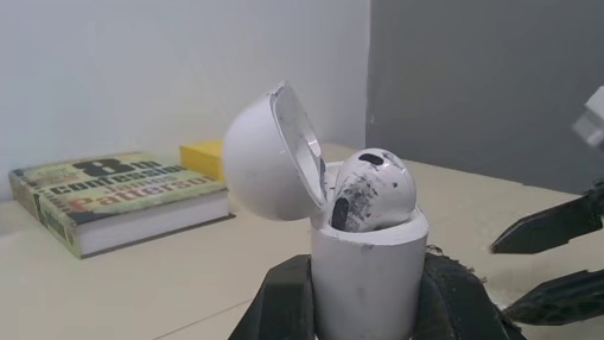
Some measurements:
Question: What are the camera-frame x, y, z coordinates of the earbud, in cm? The axes are x right, y up, z backward.
Answer: 0.8, 0.6, -7.7

Question: where is the lid relative to the camera? answer as x, y, z in cm, using x right, y up, z backward.
Answer: -0.8, 1.0, -7.1

